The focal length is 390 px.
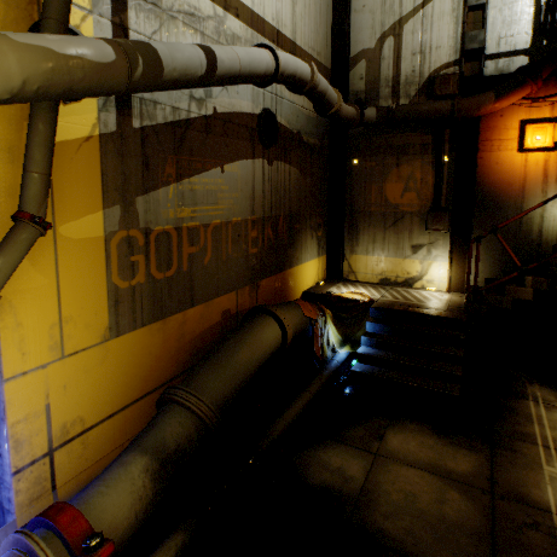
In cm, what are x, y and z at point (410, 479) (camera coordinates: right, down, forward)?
(178, 271, 571)

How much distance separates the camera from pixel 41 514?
12.6 feet

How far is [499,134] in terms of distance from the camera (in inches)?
377

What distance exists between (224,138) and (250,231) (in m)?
2.00

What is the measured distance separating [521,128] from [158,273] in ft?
30.1

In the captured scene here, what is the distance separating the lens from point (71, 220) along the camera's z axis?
14.3 feet

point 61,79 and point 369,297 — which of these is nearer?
point 61,79

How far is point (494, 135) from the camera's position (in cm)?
962

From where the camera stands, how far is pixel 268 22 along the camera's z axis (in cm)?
760

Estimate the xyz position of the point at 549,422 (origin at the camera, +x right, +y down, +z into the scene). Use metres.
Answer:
(4.59, 2.40, 7.14)

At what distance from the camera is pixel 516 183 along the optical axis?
9645 mm

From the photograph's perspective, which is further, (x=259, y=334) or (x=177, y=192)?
(x=259, y=334)

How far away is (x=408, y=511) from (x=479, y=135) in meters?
8.68

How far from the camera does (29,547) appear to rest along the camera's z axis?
346 cm

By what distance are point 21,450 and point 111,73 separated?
404 centimetres

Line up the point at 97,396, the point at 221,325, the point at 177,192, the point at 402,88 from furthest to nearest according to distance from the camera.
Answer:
the point at 402,88 → the point at 221,325 → the point at 177,192 → the point at 97,396

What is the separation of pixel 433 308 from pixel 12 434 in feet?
27.2

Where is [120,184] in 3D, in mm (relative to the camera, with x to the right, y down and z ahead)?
(-2092, -1252, 4888)

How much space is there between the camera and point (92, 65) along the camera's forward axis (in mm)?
3029

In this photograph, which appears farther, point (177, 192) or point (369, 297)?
point (369, 297)

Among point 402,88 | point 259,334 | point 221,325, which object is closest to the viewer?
point 259,334

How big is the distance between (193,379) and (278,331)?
1.89 metres

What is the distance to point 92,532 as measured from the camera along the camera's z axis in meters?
3.75
